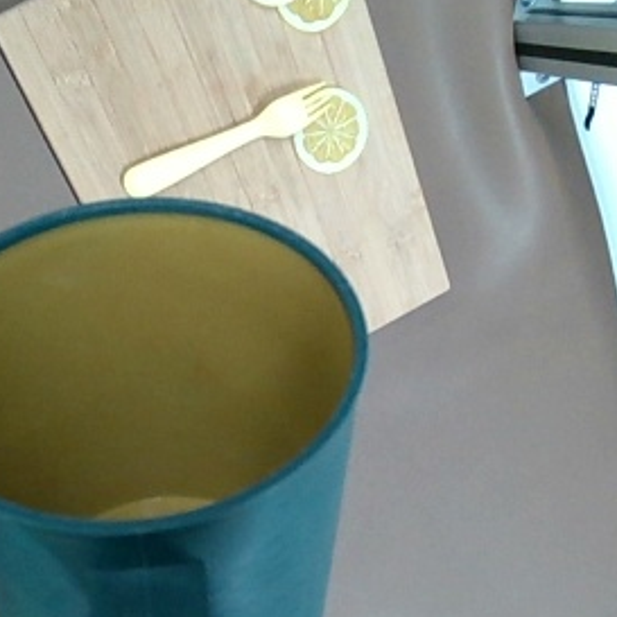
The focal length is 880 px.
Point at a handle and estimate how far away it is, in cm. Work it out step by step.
Pixel: (161, 172)
Edges: (124, 189), (256, 123)
Apparent size = sqrt((256 - 124)^2 + (189 - 123)^2) = 148 px
Physical size: about 10.3 cm
Distance = focal length * physical size / apparent size = 880 * 10.3 / 148 = 61.2 cm
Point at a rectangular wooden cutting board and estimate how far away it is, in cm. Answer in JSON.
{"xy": [141, 55], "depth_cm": 57.2}
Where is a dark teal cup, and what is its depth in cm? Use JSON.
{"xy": [125, 383], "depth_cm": 20.8}
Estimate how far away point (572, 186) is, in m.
0.73
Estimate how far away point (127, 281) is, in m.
0.19
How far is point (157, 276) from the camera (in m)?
0.19
